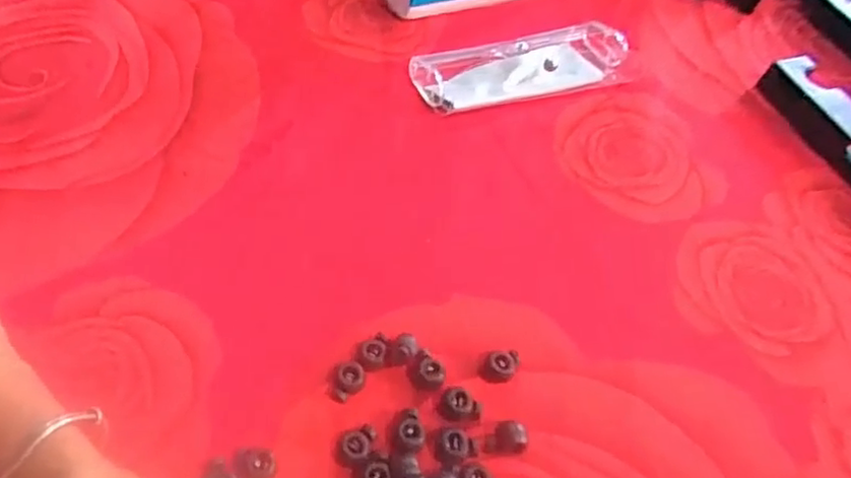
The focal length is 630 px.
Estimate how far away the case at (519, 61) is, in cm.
45.5
